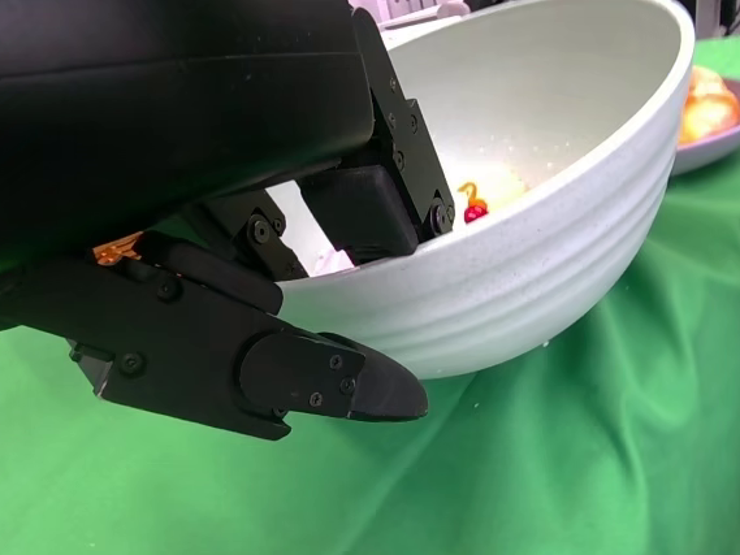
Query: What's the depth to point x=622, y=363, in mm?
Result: approx. 187 millimetres
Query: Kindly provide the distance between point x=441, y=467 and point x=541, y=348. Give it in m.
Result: approx. 0.065 metres
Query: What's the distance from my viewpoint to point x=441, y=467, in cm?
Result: approx. 17.6 centimetres
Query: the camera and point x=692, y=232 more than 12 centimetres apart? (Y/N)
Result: Y
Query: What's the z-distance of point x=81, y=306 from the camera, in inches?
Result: approx. 2.9 inches
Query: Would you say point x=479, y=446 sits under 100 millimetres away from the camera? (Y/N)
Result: N
